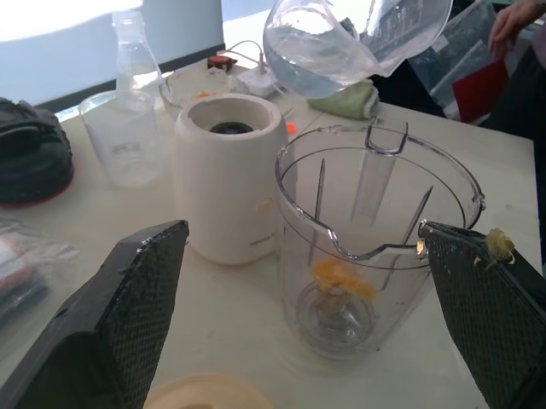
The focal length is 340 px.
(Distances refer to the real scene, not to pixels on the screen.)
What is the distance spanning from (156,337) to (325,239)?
11.9 cm

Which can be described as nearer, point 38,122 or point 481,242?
point 481,242

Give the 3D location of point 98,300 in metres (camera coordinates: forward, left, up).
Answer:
(0.060, 0.030, -0.017)

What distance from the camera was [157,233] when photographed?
8.2 cm

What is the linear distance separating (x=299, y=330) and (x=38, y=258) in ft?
0.869

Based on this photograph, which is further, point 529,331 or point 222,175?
point 222,175

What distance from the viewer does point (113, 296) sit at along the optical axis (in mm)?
60

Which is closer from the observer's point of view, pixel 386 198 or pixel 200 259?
pixel 386 198

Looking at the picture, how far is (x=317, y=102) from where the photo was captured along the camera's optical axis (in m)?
0.692

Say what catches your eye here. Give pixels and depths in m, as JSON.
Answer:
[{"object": "small measuring cup", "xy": [128, 136], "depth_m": 0.444}, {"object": "bottle", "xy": [136, 60], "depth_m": 0.611}]

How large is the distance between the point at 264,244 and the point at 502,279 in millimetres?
306

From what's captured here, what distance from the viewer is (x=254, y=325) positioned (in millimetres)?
323

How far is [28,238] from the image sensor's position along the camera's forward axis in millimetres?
349

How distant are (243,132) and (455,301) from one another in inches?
11.59

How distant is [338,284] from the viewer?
21.0 cm

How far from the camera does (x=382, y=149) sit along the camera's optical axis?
266 mm

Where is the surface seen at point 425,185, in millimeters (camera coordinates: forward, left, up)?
(248, -117, 14)

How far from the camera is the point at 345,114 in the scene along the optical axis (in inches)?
26.57
